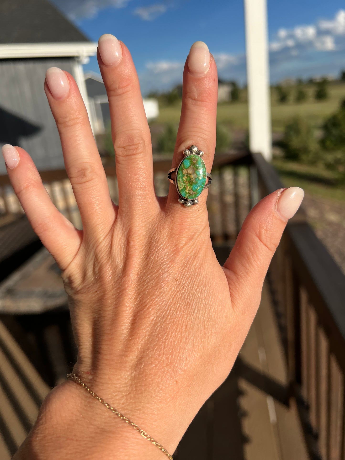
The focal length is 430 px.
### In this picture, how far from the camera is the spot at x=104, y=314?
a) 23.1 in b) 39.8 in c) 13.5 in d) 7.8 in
d) 7.8 in

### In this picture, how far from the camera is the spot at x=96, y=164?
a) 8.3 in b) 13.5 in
a) 8.3 in

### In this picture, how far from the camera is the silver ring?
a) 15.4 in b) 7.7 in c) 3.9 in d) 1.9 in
b) 7.7 in

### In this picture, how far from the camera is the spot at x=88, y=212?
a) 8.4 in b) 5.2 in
a) 8.4 in

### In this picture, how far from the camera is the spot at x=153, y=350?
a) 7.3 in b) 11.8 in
a) 7.3 in

